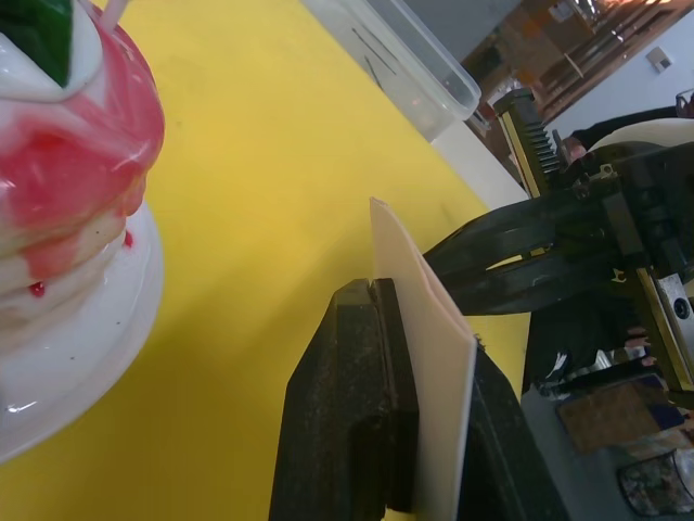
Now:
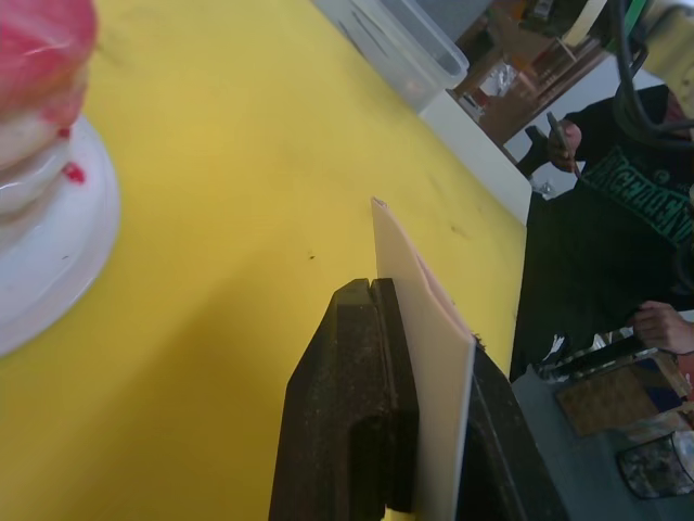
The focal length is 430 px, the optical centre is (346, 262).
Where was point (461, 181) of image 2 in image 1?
[471, 212]
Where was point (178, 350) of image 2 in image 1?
[215, 402]
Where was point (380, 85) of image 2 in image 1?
[394, 115]
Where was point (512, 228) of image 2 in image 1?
hidden
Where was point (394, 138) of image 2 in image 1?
[407, 171]
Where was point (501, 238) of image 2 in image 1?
hidden
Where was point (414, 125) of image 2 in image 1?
[427, 155]
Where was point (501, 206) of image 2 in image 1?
hidden
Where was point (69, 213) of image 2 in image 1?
[122, 279]
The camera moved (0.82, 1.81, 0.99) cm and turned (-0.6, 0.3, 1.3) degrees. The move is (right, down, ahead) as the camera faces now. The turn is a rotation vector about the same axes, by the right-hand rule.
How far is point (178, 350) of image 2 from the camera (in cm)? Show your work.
Same point in image 1: (215, 402)
Lens distortion: small
Corrected for the turn = (215, 402) rotated by (0.6, -0.3, -1.3) degrees = (216, 400)
Parallax in y = 400 - 350 = 50 px
Pixels from centre = 400 - 262 = 138 px
Depth = (focal length * move down - pixels from centre * move ahead) / parallax = (430 * 1.81 - 138 * 0.99) / 50 = (778.3 - 136.62) / 50 = 641.68 / 50 = 12.8 cm
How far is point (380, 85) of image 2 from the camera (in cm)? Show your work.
Same point in image 1: (394, 115)
Lens distortion: small
Corrected for the turn = (394, 115) rotated by (0.6, -0.3, -1.3) degrees = (388, 109)
Parallax in y = 109 - 85 = 24 px
Pixels from centre = 109 - 262 = -153 px
Depth = (focal length * move down - pixels from centre * move ahead) / parallax = (430 * 1.81 - (-153) * 0.99) / 24 = (778.3 - (-151.47)) / 24 = 929.77 / 24 = 38.7 cm
